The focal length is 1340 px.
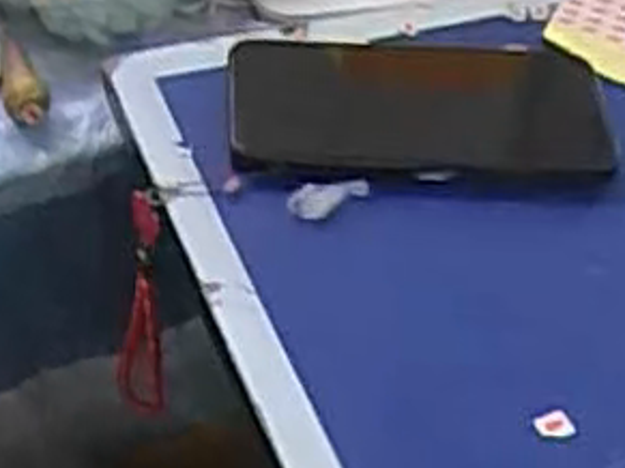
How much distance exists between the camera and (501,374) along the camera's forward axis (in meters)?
0.508

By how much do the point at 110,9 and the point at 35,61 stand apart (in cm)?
4.4

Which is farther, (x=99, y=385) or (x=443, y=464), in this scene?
(x=99, y=385)

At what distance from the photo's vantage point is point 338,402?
1.640 ft

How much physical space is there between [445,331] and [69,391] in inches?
9.80

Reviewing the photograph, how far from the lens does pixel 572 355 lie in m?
0.515

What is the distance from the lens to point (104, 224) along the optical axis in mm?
624

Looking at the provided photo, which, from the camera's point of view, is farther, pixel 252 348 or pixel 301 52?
pixel 301 52

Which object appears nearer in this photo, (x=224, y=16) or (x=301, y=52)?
(x=301, y=52)

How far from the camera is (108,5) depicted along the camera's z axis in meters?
0.628

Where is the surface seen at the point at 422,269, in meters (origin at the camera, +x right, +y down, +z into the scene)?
(0.043, 0.014, 0.539)

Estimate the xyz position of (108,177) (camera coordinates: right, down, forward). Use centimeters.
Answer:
(-9.5, -2.6, 61.8)

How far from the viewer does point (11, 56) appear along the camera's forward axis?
0.621 metres

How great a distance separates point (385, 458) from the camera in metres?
0.485

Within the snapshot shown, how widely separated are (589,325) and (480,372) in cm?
5.0

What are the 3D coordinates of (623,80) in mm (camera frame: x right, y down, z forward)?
(143, -71, 632)

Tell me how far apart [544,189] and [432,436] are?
129 mm

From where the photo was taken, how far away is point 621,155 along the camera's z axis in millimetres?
589

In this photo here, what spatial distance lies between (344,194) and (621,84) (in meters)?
0.154

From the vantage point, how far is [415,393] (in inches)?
19.79

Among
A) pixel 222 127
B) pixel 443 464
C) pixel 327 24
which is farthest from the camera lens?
pixel 327 24

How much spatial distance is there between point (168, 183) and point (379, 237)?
0.293 ft

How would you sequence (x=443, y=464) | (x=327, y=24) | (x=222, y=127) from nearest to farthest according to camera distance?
(x=443, y=464) → (x=222, y=127) → (x=327, y=24)
